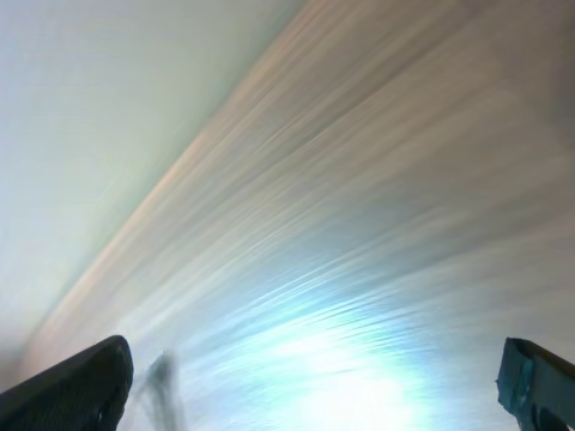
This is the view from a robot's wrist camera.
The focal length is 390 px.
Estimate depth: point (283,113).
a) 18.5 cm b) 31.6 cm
b)
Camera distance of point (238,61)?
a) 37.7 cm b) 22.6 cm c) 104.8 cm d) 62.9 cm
a)
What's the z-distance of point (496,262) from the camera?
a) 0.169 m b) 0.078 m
a)
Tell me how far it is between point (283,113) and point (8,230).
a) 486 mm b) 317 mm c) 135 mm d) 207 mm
a)
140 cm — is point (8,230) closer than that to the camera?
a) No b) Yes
b)
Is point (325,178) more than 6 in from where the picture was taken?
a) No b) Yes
b)
